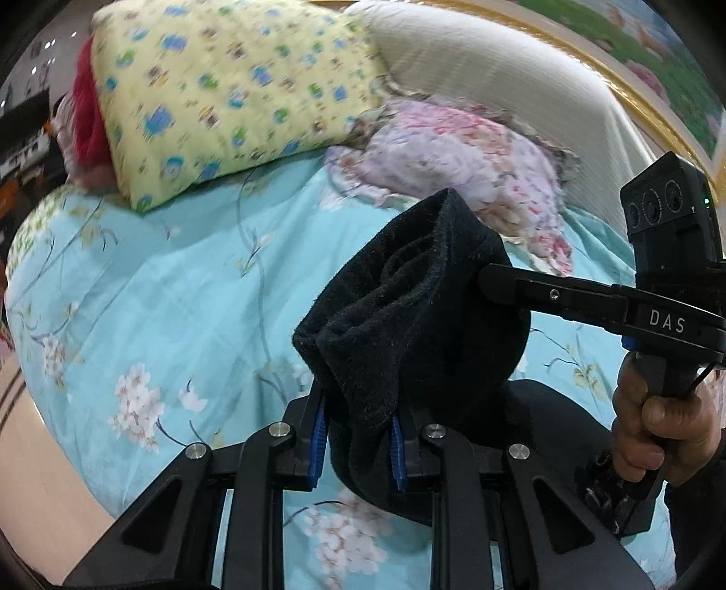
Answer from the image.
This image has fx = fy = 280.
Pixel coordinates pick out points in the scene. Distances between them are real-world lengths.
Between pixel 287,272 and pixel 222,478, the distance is 239mm.
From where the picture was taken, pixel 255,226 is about 317mm away.
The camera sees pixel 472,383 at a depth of 150mm.
